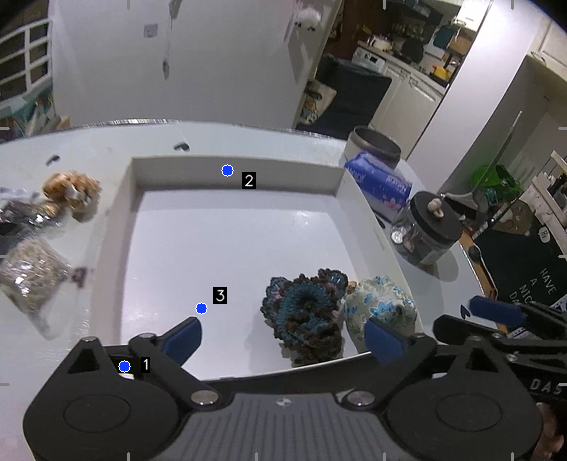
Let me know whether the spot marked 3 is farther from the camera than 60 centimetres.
no
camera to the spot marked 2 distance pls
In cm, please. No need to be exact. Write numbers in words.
thirty-five centimetres
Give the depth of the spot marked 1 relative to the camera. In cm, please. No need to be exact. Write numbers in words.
eight centimetres
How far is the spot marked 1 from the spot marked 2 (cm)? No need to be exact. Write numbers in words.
thirty-two centimetres
